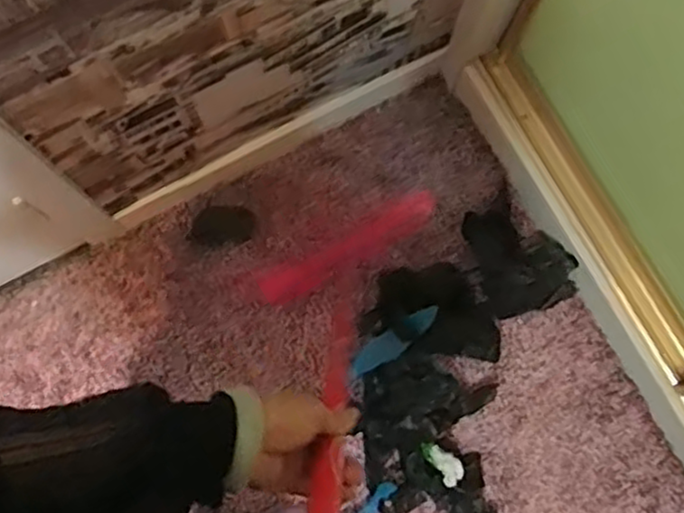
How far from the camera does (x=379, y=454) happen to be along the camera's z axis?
1.17m

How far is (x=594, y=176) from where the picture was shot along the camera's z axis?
1259 millimetres

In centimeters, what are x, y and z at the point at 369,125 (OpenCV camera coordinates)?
(5.0, -24.2, 132.7)

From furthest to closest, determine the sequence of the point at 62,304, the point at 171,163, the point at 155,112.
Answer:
the point at 62,304
the point at 171,163
the point at 155,112

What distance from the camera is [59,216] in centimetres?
107.7

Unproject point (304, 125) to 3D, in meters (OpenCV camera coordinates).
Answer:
(-0.064, -0.229, 1.245)

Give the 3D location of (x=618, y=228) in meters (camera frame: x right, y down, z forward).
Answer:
(0.474, -0.047, 1.229)

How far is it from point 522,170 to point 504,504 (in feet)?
1.89

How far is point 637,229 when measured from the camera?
121.1 cm

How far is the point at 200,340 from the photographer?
1.22 meters

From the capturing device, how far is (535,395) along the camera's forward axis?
1.23m

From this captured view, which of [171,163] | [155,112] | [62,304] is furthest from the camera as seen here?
[62,304]

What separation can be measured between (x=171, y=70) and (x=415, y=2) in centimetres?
38.7

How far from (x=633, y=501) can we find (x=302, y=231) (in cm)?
72.7

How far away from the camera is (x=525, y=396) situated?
1.23m

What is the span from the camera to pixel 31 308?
4.083 ft

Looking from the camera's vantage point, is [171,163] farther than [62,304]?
No

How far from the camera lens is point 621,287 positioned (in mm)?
1212

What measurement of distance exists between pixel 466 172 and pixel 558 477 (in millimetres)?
556

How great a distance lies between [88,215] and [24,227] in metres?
0.10

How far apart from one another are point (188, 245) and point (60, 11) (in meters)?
0.62

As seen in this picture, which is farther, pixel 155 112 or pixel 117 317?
pixel 117 317
